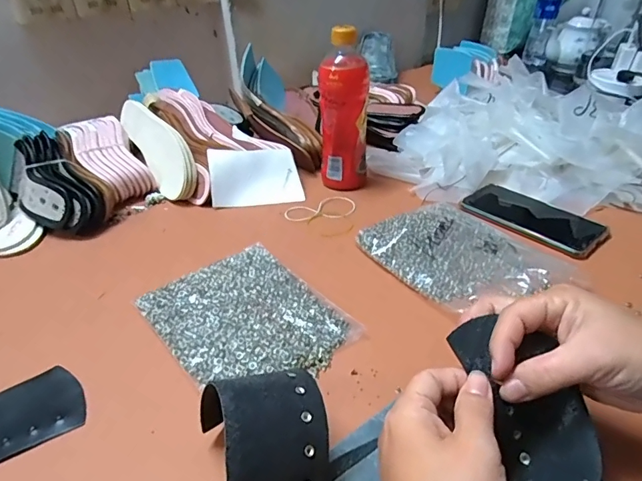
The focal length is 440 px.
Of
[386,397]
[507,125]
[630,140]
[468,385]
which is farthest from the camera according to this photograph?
[507,125]

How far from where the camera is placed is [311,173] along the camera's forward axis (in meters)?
0.677

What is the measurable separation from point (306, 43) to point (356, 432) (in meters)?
0.848

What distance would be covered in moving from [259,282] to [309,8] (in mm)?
713

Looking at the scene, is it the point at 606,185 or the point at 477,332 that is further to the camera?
the point at 606,185

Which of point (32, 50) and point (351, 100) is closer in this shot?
point (351, 100)

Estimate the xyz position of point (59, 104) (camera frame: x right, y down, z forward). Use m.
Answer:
(-0.455, -0.237, 0.772)

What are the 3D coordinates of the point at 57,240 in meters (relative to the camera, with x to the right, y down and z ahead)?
(-0.319, 0.000, 0.539)

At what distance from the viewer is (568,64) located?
3.692 ft

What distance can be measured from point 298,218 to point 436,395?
1.152 ft

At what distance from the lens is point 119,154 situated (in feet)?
2.045

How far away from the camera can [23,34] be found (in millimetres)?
706

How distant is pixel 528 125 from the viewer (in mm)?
633

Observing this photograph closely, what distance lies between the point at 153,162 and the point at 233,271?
28.0 cm

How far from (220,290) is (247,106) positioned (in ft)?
1.203

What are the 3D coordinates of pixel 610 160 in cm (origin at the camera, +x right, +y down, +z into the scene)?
(38.8, -10.8, 59.5)

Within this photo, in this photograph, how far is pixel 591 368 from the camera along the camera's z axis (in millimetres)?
244

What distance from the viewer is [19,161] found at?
1.961 ft

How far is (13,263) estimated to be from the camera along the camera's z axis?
510 millimetres

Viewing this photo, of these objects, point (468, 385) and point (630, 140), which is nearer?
point (468, 385)

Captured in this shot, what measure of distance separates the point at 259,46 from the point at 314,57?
12.2cm

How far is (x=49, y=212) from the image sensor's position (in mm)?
539

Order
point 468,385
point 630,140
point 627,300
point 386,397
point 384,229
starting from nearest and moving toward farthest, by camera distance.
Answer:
1. point 468,385
2. point 386,397
3. point 627,300
4. point 384,229
5. point 630,140
